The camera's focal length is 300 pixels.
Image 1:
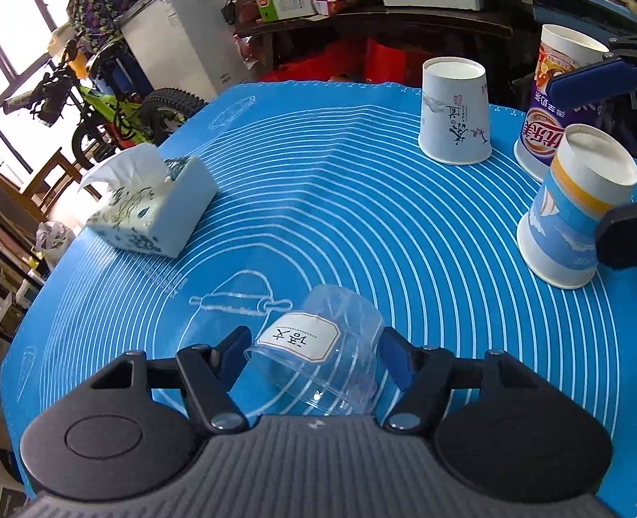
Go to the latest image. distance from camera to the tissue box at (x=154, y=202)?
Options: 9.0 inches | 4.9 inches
9.0 inches
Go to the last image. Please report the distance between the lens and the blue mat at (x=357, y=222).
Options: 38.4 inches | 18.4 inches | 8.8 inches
8.8 inches
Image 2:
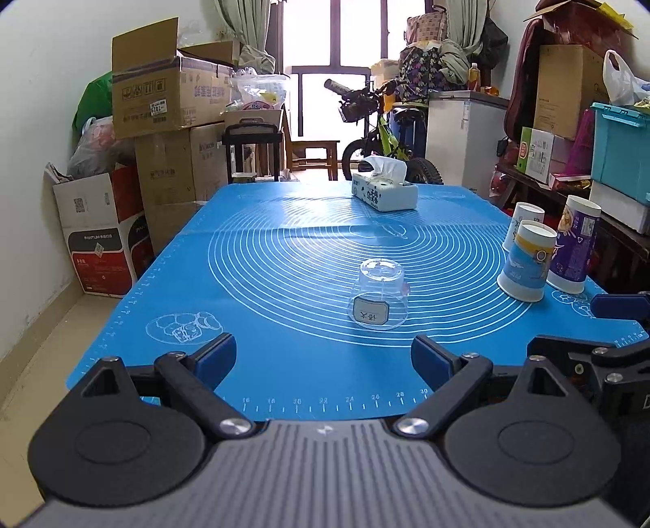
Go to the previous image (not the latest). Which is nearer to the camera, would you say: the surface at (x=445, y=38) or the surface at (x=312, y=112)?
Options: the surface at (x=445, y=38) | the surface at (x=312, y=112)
the surface at (x=312, y=112)
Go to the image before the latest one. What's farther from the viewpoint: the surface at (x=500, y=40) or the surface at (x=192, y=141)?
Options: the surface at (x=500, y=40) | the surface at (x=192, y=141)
the surface at (x=500, y=40)
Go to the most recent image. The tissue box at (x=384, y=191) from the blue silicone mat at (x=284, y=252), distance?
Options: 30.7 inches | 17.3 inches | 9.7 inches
9.7 inches
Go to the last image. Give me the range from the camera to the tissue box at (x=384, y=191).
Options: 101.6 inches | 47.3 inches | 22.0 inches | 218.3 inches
22.0 inches
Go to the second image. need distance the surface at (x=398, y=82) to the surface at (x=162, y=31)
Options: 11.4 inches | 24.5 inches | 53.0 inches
53.0 inches
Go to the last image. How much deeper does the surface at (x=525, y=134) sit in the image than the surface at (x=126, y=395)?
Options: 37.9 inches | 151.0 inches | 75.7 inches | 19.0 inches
37.9 inches
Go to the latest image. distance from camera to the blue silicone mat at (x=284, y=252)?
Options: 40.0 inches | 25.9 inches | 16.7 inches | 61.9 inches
16.7 inches
